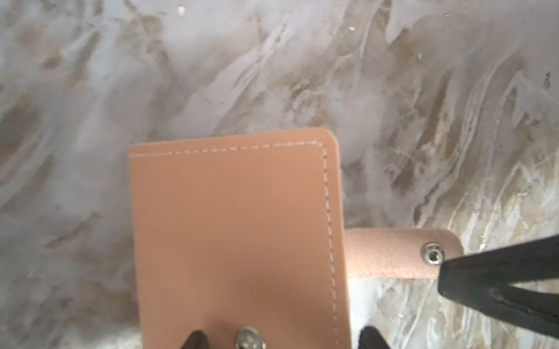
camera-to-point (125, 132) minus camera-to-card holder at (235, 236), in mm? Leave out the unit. 32
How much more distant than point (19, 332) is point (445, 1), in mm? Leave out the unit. 53
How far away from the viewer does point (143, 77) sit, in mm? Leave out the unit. 126
